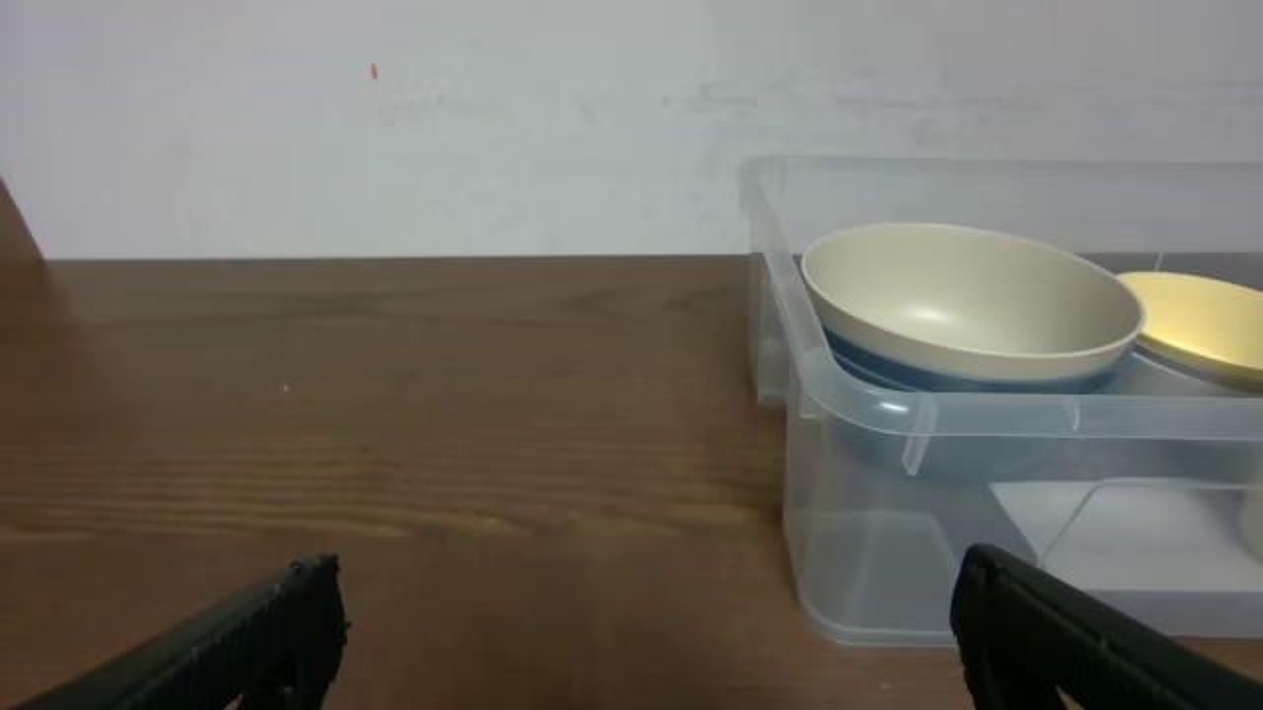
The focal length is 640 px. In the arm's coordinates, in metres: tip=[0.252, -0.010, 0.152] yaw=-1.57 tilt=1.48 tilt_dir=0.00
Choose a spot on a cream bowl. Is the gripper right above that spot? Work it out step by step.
Cream bowl: pixel (967, 302)
Going straight down, the gripper lands: below the picture
Offset right in the picture ≈ 0.208 m
Offset up in the picture ≈ 0.295 m
Picture right, in the arm's axes = (cos(yaw), sin(yaw)) = (cos(-1.57), sin(-1.57)) = (0.001, -1.000)
Picture up, in the arm's axes = (-sin(yaw), cos(yaw)) = (1.000, 0.001)
Move = offset right · picture right + offset up · picture up = 0.208 · (0.001, -1.000) + 0.295 · (1.000, 0.001) = (0.295, -0.208) m
New position = tip + move = (0.252, -0.010) + (0.295, -0.208) = (0.547, -0.218) m
Length of the move = √(0.295² + (-0.208)²) = 0.361 m
Lined up (within 0.02 m)? 0.361 ≥ 0.02, so no
